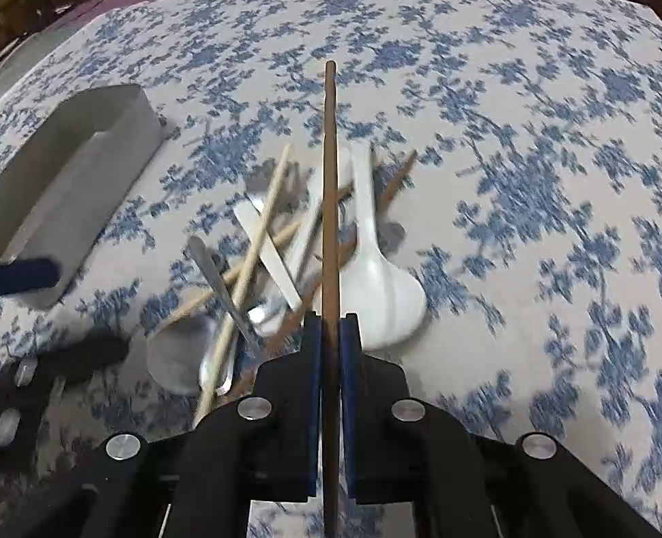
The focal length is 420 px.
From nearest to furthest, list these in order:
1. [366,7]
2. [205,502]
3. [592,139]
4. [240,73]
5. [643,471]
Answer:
[205,502] < [643,471] < [592,139] < [240,73] < [366,7]

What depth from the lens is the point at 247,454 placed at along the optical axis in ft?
0.24

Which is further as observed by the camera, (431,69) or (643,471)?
(431,69)

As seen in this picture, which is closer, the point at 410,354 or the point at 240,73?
the point at 410,354

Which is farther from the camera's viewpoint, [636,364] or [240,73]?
[240,73]

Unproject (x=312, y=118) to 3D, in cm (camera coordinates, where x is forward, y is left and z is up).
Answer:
(33.1, 1.5, 12.4)

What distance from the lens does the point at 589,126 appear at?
0.28 meters

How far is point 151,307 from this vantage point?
0.25 m

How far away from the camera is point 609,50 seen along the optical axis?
13.43 inches

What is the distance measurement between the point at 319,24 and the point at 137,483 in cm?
50.2

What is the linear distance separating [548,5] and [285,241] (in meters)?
0.48

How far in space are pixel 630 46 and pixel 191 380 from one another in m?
0.54

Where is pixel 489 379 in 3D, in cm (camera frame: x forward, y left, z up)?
(19.4, -7.8, -5.6)

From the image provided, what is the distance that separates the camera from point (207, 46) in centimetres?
46.1

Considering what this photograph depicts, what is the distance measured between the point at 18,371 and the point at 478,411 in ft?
0.64

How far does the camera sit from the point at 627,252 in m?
0.21

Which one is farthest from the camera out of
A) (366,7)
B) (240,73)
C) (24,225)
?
(366,7)

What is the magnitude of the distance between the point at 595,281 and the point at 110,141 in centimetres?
35.3

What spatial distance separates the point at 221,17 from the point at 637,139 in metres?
0.55

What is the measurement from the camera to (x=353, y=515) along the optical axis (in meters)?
0.17

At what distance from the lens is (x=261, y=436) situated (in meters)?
0.08

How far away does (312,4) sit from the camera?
0.49 meters

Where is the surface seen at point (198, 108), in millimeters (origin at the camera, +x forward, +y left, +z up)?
(372, 129, 154)
